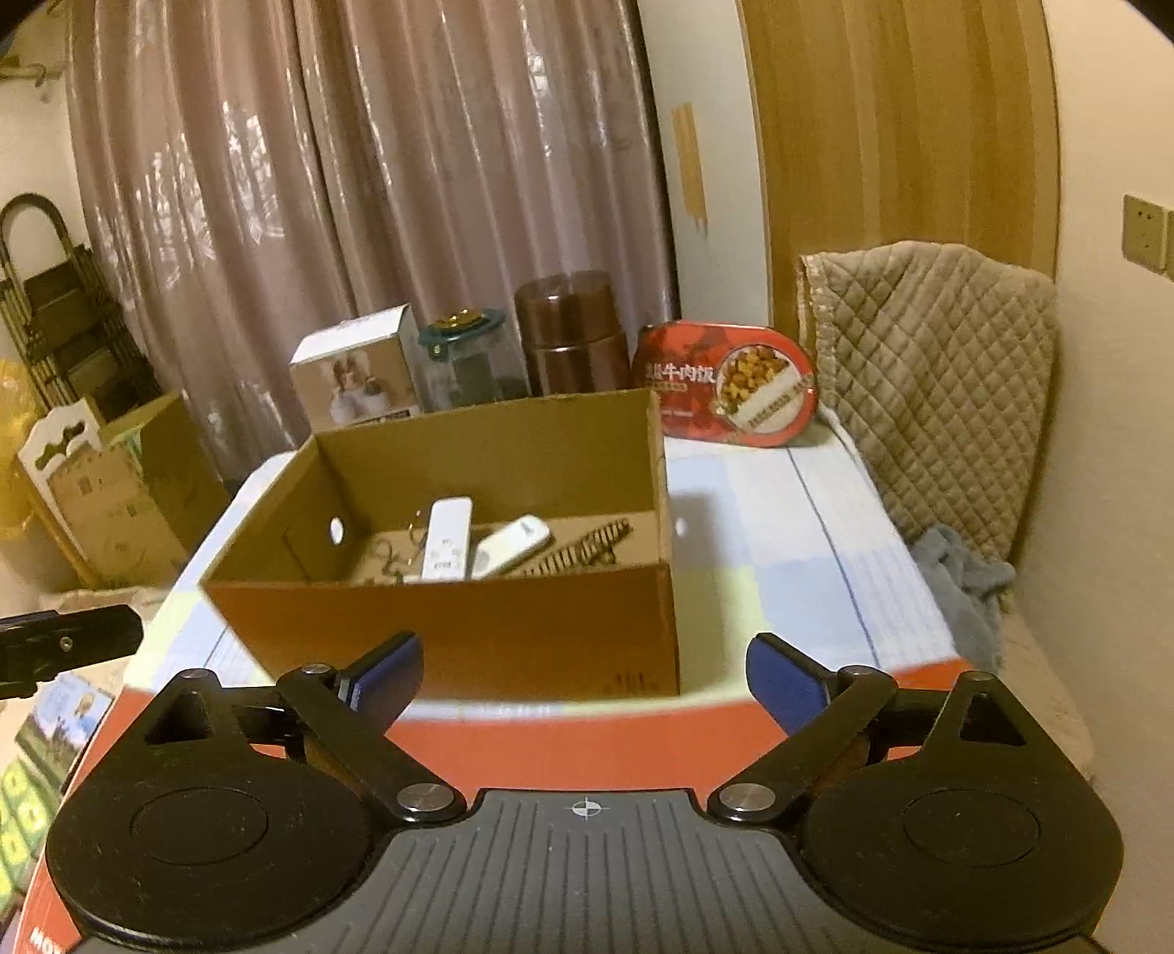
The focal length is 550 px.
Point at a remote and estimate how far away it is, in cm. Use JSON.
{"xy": [450, 521], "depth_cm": 49.5}
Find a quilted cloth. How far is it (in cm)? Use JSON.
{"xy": [935, 343], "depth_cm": 57.4}
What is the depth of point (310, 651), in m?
0.36
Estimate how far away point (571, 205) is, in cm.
124.8
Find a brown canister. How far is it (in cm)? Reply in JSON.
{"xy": [572, 336], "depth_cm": 54.1}
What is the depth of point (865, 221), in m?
0.55
